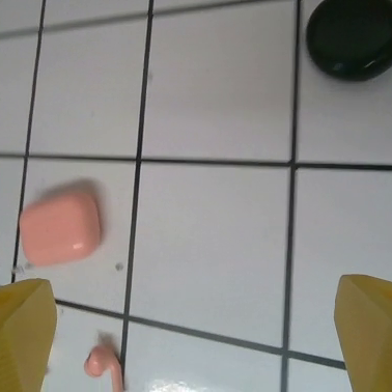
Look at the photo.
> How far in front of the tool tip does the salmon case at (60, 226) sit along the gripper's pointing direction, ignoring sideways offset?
0.149 metres
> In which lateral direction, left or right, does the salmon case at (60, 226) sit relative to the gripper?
Left
